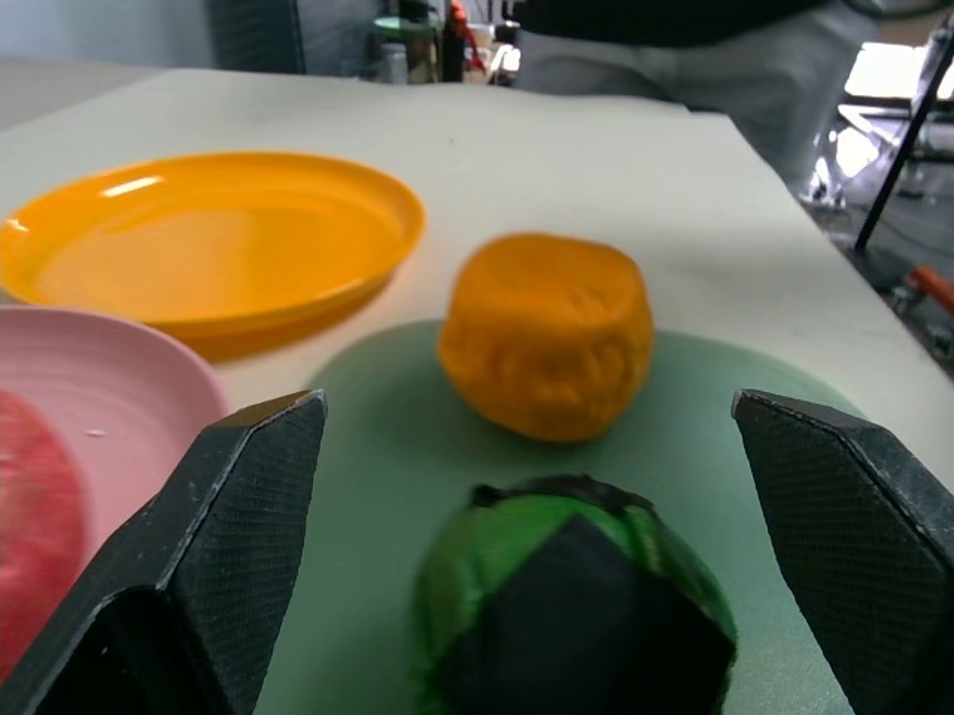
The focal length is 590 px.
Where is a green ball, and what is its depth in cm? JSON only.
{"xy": [573, 596], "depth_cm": 9.5}
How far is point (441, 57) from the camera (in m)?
1.27
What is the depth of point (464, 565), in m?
0.10
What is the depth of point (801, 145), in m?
0.73
